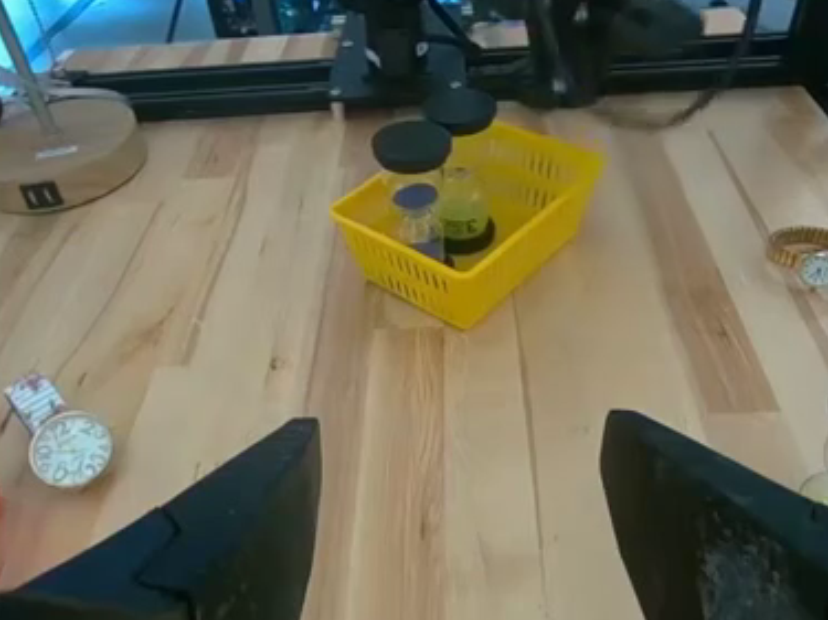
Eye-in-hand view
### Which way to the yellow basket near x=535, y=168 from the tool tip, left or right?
Right

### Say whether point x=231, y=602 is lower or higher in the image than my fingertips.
Lower

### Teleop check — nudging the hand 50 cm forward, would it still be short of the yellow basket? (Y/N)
N

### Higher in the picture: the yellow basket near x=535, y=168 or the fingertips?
The yellow basket near x=535, y=168

